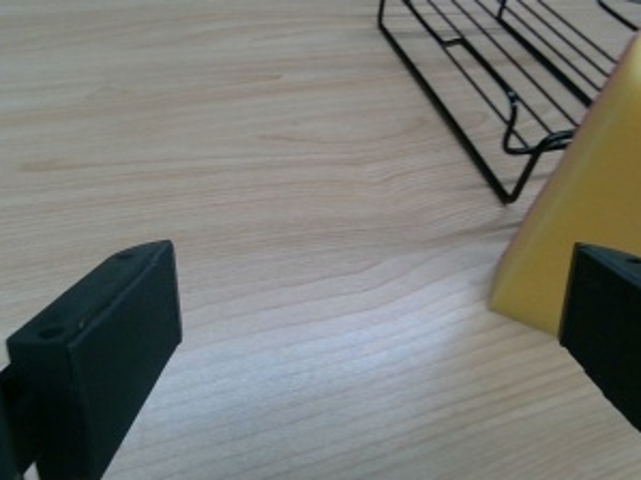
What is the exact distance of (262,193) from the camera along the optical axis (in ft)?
0.752

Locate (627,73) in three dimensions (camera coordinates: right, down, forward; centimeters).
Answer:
(8.1, -4.4, 12.1)

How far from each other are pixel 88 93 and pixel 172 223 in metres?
0.116

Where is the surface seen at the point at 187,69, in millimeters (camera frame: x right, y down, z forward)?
(-83, -107, 291)

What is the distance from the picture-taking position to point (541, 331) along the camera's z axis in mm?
192

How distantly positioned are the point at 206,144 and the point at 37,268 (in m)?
0.101

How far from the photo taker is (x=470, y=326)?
0.626ft

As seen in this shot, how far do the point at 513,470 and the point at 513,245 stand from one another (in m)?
0.084

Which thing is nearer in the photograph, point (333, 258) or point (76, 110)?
point (333, 258)

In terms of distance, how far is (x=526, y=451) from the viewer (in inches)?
6.34

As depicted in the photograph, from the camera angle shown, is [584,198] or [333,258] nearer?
[584,198]

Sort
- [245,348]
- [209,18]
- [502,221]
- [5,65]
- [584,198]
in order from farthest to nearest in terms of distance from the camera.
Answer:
[209,18] > [5,65] > [502,221] > [245,348] > [584,198]

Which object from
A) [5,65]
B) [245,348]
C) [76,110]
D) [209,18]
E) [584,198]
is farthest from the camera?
[209,18]

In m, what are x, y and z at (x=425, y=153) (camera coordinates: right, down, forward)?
(0.059, -0.049, 0.259)

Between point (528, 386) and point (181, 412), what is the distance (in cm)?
12.8

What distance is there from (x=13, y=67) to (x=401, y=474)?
0.994ft

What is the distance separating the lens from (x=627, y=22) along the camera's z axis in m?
0.389

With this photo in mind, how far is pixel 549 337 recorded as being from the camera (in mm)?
190

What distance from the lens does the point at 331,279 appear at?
0.657ft

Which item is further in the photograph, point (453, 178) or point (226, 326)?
point (453, 178)

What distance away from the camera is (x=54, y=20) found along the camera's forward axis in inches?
12.41

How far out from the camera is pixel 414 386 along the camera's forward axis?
0.173m

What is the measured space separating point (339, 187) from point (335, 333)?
0.082m
